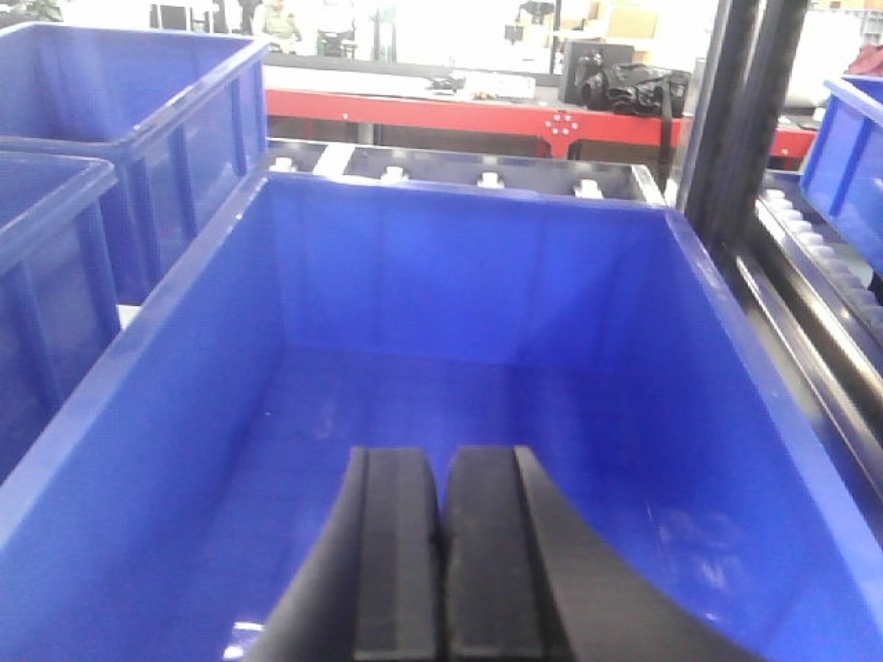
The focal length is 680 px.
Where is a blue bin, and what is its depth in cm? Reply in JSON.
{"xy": [335, 316], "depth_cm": 61.8}
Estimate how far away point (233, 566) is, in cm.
44.5
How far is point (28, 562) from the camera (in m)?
0.27
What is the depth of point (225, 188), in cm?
86.8
